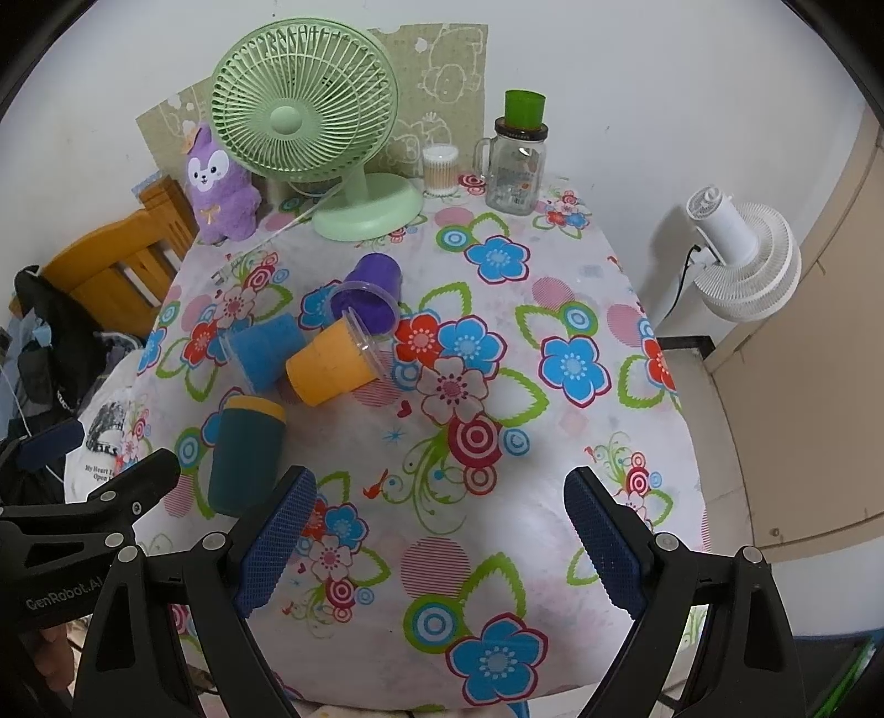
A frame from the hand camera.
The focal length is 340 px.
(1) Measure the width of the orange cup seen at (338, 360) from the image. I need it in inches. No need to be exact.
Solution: 2 in.
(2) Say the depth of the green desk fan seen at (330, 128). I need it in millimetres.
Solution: 264 mm.
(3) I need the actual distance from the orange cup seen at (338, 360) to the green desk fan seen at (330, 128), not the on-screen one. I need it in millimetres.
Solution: 240 mm.
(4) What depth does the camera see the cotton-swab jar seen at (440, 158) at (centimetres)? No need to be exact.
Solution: 44 cm.
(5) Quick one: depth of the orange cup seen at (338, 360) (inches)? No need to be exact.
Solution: 11 in.
